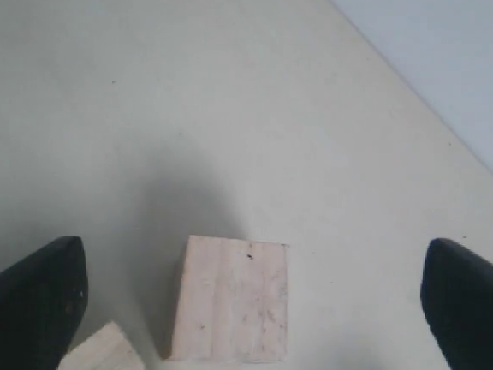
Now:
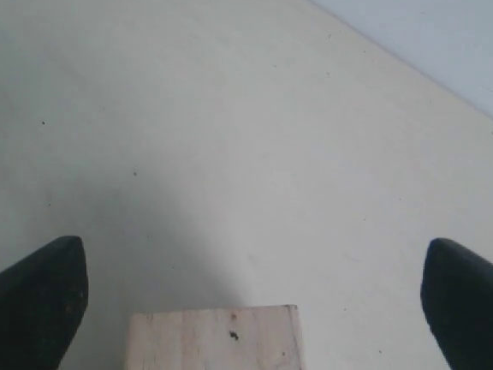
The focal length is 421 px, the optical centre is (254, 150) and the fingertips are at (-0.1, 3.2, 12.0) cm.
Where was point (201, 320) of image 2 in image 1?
[231, 245]
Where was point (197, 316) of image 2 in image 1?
[229, 242]
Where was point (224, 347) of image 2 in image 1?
[243, 262]
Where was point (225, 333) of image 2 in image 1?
[245, 254]
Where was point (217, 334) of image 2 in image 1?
[240, 254]
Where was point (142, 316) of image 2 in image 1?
[196, 237]
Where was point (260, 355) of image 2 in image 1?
[264, 270]
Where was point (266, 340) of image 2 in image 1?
[268, 262]
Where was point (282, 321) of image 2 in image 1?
[279, 253]
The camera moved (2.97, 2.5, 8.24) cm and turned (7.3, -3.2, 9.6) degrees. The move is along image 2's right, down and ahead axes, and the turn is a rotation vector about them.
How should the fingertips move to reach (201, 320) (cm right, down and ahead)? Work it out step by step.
Same point in image 1: (231, 245)
Lens distortion: small
Corrected for the turn = (231, 245) rotated by (-7.3, 3.2, -9.6) degrees = (275, 304)
Shift in x = 275 - 201 = 74 px
Pixels from centre = 275 - 254 = 21 px
Depth = (focal length × move right - pixels from centre × move ahead) / shift = (421 × 2.97 - 21 × 8.24) / 74 = (1250.37 - 173.04) / 74 = 1077.33 / 74 = 14.6 cm
Right of the camera = (x - centre x) × depth / focal length = (201 - 254) × 14.6 / 421 = -1.8 cm
Down from the camera = (y - centre y) × depth / focal length = (320 - 150) × 14.6 / 421 = 5.9 cm
From the fingertips = (right, down, depth) - fingertips = (-1.8, 5.9, 14.6) - (-0.1, 3.2, 12.0) = (-1.7, 2.7, 2.6) cm
Between the fingers? no
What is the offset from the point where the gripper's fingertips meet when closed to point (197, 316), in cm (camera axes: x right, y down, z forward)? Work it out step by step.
Same point in image 1: (229, 242)
Lens distortion: small
Corrected for the turn = (229, 242) rotated by (-7.3, 3.2, -9.6) degrees = (273, 301)
Shift in x = 273 - 197 = 76 px
Pixels from centre = 273 - 254 = 19 px
Depth = (focal length × move right - pixels from centre × move ahead) / shift = (421 × 2.97 - 19 × 8.24) / 76 = (1250.37 - 156.56) / 76 = 1093.81 / 76 = 14.4 cm
Right of the camera = (x - centre x) × depth / focal length = (197 - 254) × 14.4 / 421 = -1.9 cm
Down from the camera = (y - centre y) × depth / focal length = (316 - 150) × 14.4 / 421 = 5.7 cm
From the fingertips = (right, down, depth) - fingertips = (-1.9, 5.7, 14.4) - (-0.1, 3.2, 12.0) = (-1.8, 2.5, 2.4) cm
Between the fingers? no
